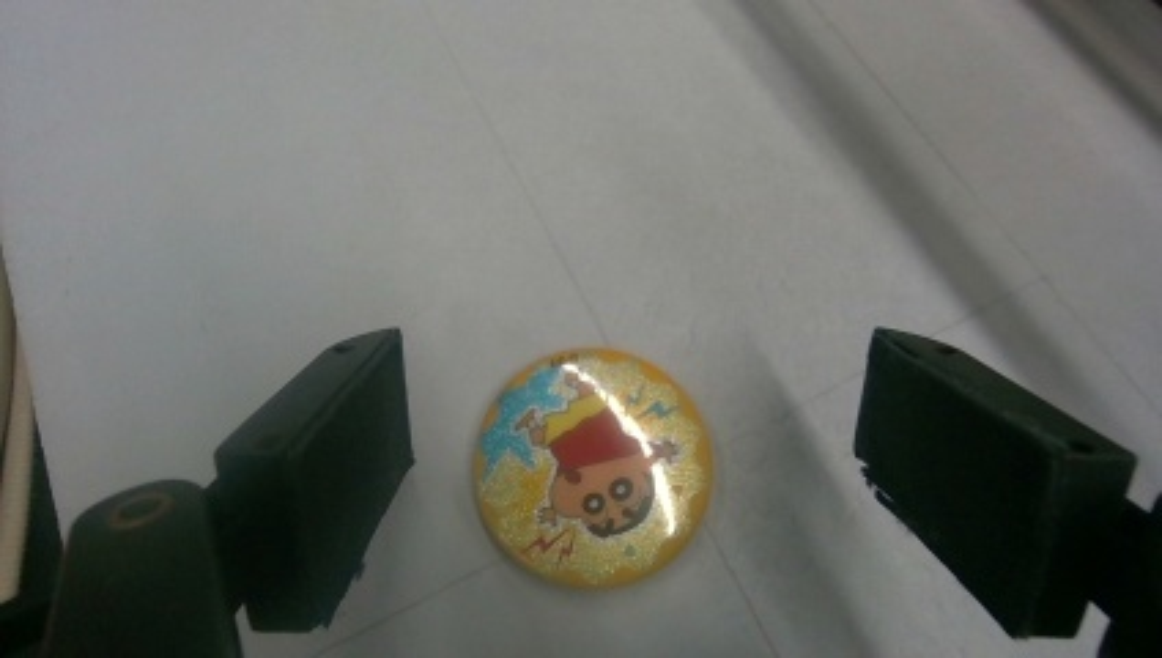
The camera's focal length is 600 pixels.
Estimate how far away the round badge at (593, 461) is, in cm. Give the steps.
True size ≈ 4.3 cm
Edges: (593, 349), (593, 585)
Size in pixels = 585 - 349 = 236 px
Distance from the camera = focal length * true size / size in pixels = 600 * 4.3 / 236 = 10.9 cm
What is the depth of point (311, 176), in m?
0.136
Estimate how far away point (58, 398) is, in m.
0.119
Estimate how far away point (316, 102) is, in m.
0.143
